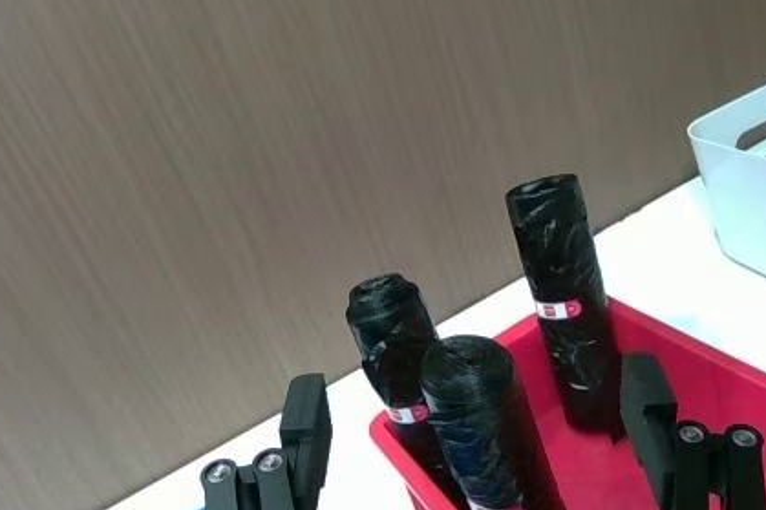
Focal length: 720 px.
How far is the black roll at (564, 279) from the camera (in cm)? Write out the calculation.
Actual size ≈ 16.2 cm
Opposite edges: (539, 179), (602, 429)
Size in pixels = √((602 - 539)² + (429 - 179)²) = 258 px
Depth = focal length · actual size / size in pixels = 720 · 16.2 / 258 = 45.2 cm
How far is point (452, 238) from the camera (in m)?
0.634
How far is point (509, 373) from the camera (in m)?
0.300
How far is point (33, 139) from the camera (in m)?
0.475
